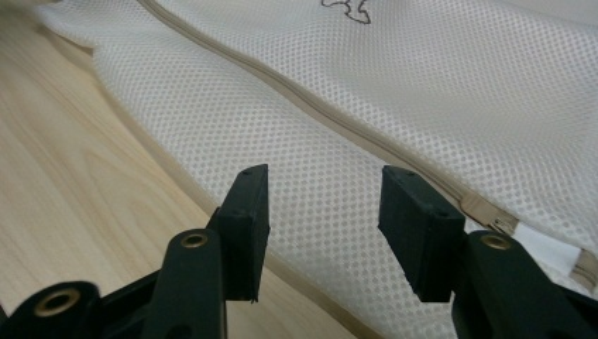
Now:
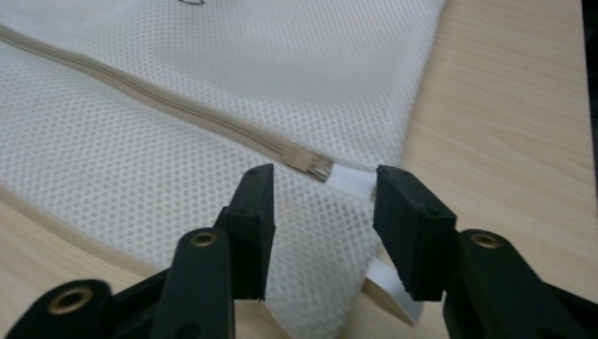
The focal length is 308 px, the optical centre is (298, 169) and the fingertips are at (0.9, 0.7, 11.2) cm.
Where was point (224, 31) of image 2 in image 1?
[391, 54]
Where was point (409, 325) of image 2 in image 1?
out of view
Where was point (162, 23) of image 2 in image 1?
[332, 38]
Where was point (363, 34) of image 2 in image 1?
[540, 78]
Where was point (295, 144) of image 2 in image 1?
[475, 192]
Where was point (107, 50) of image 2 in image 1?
[280, 58]
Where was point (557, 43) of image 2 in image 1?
out of view
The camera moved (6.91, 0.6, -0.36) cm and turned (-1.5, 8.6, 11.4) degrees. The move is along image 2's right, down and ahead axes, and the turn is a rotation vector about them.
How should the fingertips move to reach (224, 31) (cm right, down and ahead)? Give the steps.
In image 1: (391, 54)
Lens distortion: small
Corrected for the turn = (391, 54) rotated by (1.5, -8.6, -11.4) degrees = (319, 37)
Parallax in x = 319 − 224 = 95 px
Pixels from centre = 319 − 298 = 21 px
Depth = (focal length × move right − pixels from centre × move ahead) ÷ parallax = (308 × 6.91 − 21 × (-0.36)) ÷ 95 = (2128.28 − (-7.56)) ÷ 95 = 2135.84 ÷ 95 = 22.5 cm
Right of the camera = (x − centre x) × depth ÷ focal length = (224 − 298) × 22.5 ÷ 308 = -5.4 cm
Down from the camera = (y − centre y) × depth ÷ focal length = (31 − 169) × 22.5 ÷ 308 = -10.1 cm
From the fingertips = (right, down, depth) − fingertips = (-5.4, -10.1, 22.5) − (0.9, 0.7, 11.2) = (-6.3, -10.8, 11.3) cm
Is that point where the fingertips would close? no
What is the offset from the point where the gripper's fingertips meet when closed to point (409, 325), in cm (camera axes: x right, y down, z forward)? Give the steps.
In image 1: out of view, so can't triangulate
Depth by eye ≈ 13.0 cm
Right of the camera = (x − centre x) × depth ÷ focal length = (409 − 298) × 13.0 ÷ 308 = 4.7 cm
Down from the camera = (y − centre y) × depth ÷ focal length = (325 − 169) × 13.0 ÷ 308 = 6.6 cm
From the fingertips = (right, down, depth) − fingertips = (4.7, 6.6, 13.0) − (0.9, 0.7, 11.2) = (3.8, 5.9, 1.8) cm
Is that point where the fingertips would close? no
